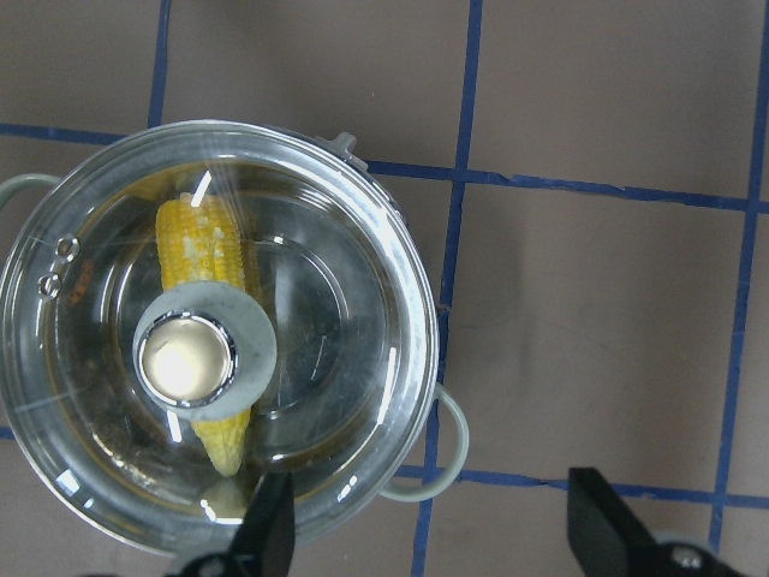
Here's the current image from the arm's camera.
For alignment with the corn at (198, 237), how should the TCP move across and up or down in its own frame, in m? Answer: Left by 0.129 m, up by 0.071 m.
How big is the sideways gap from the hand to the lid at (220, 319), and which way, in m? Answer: Left by 0.091 m.
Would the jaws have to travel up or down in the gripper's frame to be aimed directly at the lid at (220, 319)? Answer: Up.
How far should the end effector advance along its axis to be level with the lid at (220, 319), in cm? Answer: 10.6 cm.
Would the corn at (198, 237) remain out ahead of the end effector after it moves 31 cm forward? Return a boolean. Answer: False
